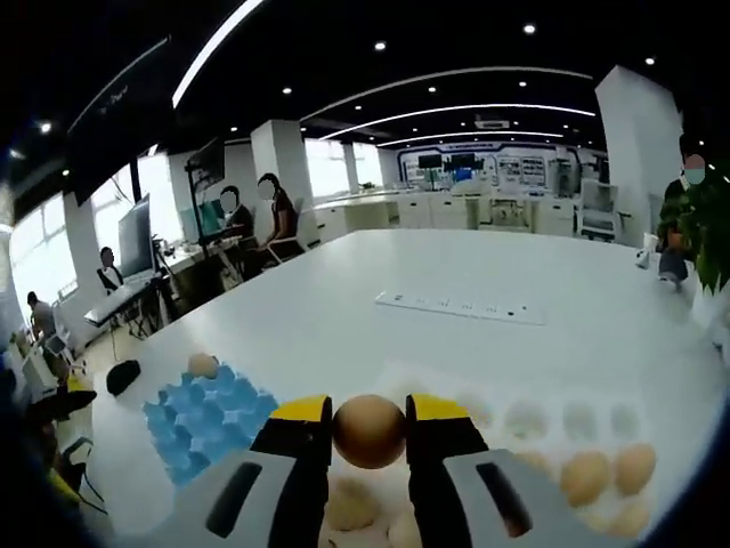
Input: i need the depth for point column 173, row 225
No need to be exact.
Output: 3.1 meters.
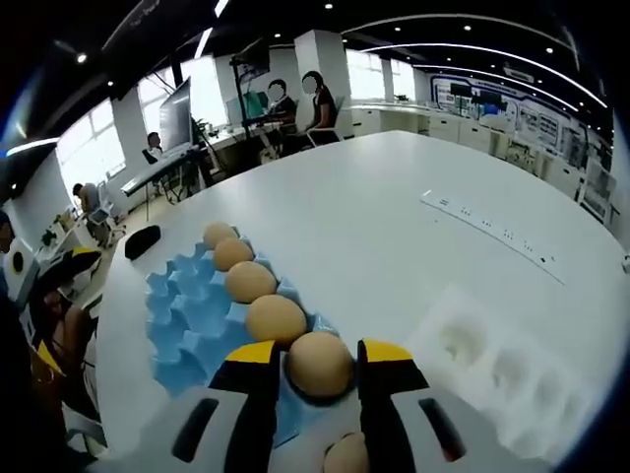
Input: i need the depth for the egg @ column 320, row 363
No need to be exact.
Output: 0.1 meters.
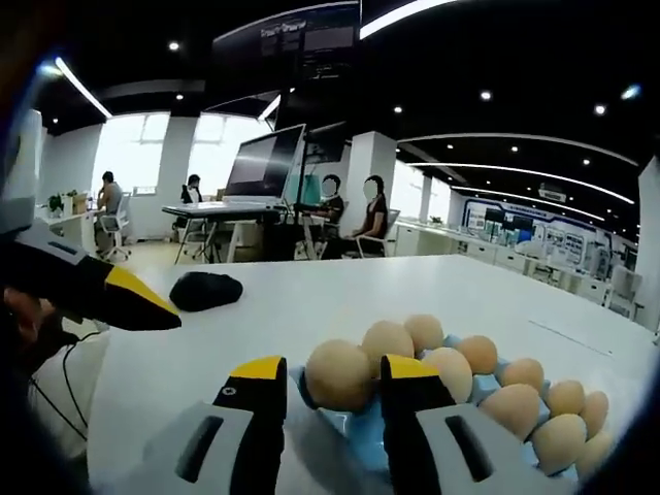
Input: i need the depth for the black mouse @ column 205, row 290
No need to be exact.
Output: 0.2 meters.
